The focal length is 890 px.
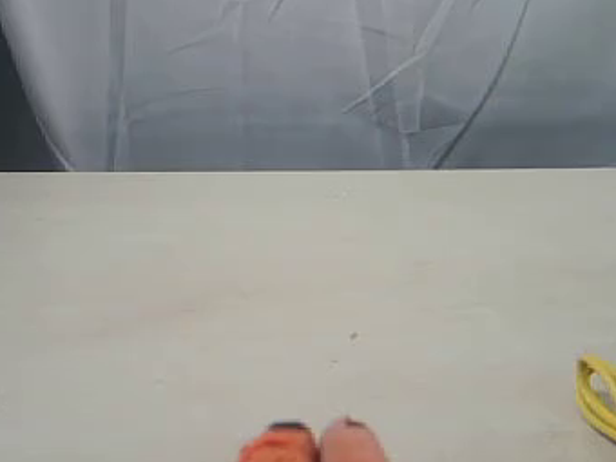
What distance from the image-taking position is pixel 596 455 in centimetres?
41.7

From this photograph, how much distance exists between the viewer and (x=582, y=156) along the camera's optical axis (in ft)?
2.649

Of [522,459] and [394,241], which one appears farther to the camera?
[394,241]

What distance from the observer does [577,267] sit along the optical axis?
574 mm

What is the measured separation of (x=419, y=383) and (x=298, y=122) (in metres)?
0.378

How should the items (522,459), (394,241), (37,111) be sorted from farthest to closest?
1. (37,111)
2. (394,241)
3. (522,459)

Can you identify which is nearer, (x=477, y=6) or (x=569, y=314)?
(x=569, y=314)

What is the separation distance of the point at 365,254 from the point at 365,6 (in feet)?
0.843

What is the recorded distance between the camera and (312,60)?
2.512 feet

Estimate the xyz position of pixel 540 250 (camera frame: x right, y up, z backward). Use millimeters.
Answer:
(155, -13, -593)

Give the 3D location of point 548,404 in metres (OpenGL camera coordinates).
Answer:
(0.121, -0.088, -0.449)

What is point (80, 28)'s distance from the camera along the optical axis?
0.731 meters

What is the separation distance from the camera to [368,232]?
0.613 meters

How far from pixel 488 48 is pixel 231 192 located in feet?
0.863

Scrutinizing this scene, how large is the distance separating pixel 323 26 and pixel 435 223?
22.3cm

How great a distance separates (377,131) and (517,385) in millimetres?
377

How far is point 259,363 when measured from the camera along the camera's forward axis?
0.476m

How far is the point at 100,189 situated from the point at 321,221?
0.563ft

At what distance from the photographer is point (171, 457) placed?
16.16 inches

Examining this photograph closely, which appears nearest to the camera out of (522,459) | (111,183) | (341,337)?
(522,459)

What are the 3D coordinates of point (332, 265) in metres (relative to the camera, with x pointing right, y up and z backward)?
(0.016, -0.022, -0.572)

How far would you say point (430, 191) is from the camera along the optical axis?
673 millimetres

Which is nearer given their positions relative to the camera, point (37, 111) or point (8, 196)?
point (8, 196)
